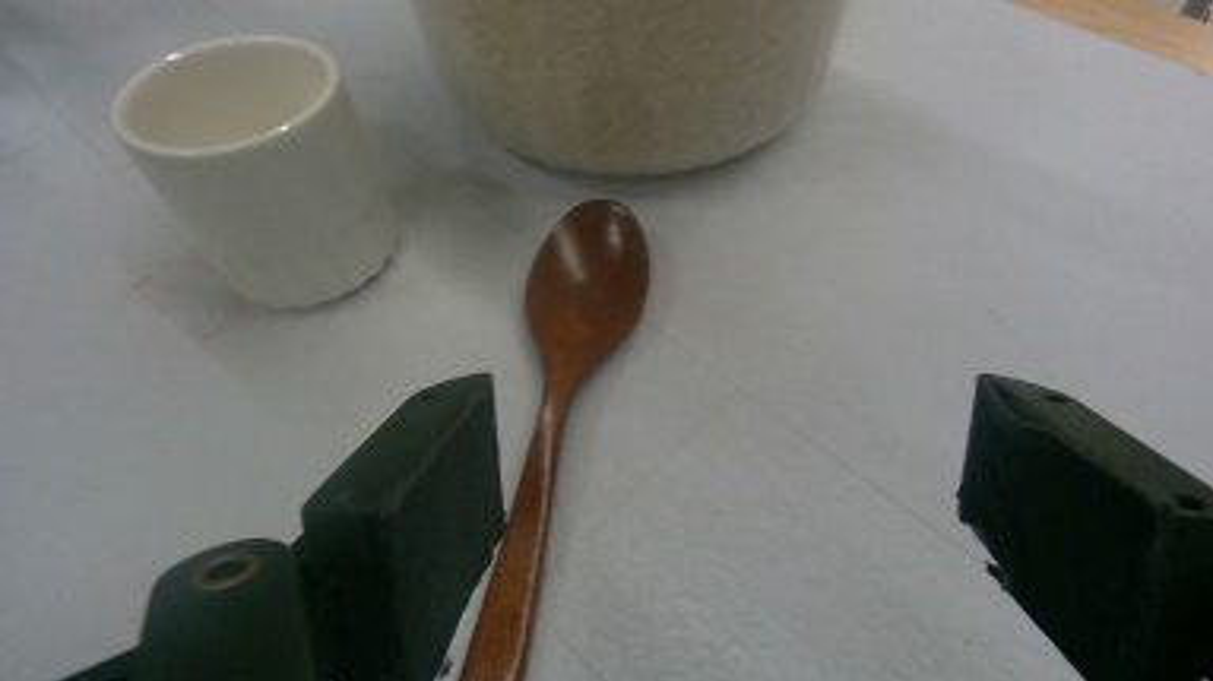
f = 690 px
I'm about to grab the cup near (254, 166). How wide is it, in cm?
5.9 cm

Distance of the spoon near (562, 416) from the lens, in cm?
21.0 cm

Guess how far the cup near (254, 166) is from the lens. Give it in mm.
191 mm

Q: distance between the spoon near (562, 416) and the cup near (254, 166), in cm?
11.1 cm

